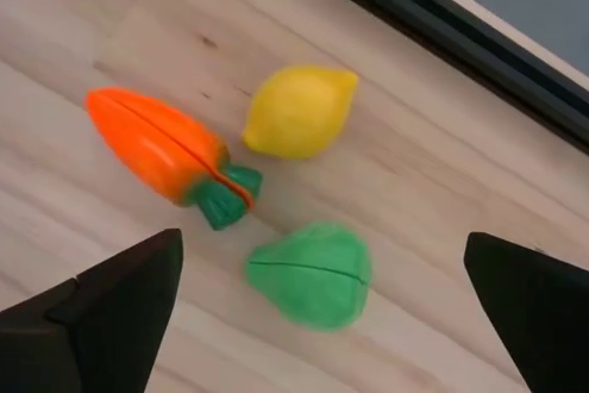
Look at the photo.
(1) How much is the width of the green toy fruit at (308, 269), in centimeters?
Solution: approx. 4.7 centimeters
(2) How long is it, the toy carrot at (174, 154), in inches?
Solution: approx. 3.7 inches
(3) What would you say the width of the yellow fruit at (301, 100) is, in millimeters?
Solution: approx. 44 millimeters
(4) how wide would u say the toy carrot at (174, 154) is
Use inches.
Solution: approx. 1.4 inches
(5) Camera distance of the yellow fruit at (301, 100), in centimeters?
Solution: approx. 17.8 centimeters
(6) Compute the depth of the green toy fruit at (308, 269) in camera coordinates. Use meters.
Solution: approx. 0.170 meters
